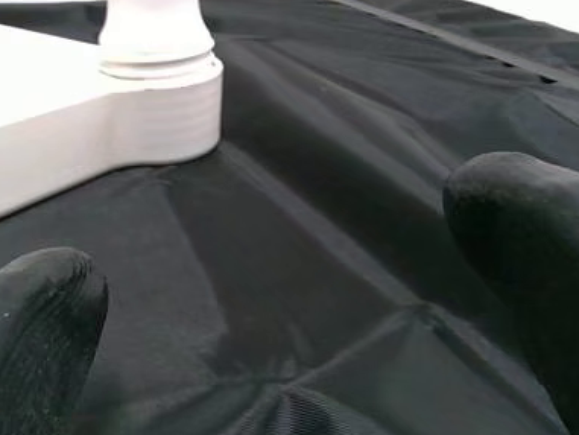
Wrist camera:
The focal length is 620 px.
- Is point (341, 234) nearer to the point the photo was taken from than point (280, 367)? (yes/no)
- No
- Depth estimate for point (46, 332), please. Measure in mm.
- 75 millimeters
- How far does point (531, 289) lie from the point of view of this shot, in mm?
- 84 millimeters
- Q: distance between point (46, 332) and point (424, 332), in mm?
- 104 millimeters
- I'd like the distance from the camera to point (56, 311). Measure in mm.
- 79 millimeters
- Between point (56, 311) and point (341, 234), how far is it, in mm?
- 130 millimeters
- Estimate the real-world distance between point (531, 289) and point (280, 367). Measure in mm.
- 74 millimeters
